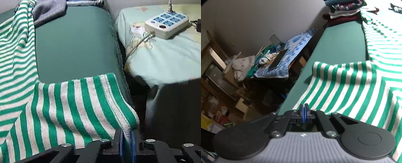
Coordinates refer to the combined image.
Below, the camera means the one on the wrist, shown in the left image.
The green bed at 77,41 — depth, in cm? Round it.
34
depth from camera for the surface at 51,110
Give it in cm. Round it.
22
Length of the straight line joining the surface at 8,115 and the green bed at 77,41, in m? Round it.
0.19
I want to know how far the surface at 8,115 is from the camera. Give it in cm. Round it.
22
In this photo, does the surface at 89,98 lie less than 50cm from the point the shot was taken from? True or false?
true
